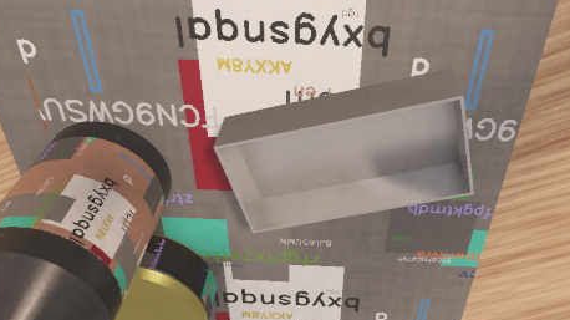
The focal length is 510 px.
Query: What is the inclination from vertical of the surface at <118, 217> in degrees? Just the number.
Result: 0
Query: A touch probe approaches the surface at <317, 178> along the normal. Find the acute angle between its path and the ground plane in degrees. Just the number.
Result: 90
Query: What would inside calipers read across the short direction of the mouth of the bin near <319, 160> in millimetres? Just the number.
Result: 53
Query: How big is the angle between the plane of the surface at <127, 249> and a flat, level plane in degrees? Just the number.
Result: 90
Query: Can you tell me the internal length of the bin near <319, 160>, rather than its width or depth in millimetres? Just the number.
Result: 112
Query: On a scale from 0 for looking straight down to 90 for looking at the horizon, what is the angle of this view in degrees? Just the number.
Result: 35
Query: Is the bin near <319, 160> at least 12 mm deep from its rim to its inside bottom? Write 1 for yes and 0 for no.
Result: 1
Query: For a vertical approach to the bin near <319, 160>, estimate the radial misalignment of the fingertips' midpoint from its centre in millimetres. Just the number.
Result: 48
